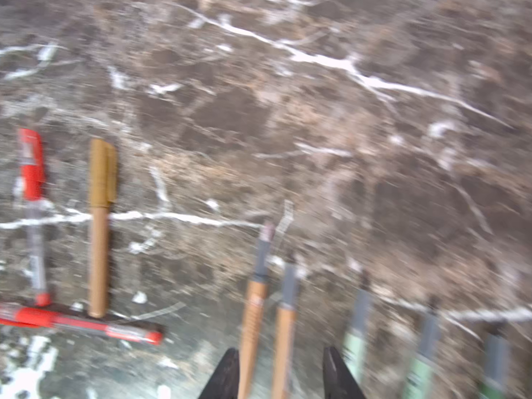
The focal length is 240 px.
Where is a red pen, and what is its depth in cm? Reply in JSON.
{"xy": [29, 139], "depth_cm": 22.1}
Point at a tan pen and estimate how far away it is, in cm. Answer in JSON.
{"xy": [104, 162], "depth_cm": 21.0}
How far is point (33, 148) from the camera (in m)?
0.220
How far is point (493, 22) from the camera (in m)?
0.229
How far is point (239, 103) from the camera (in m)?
0.225
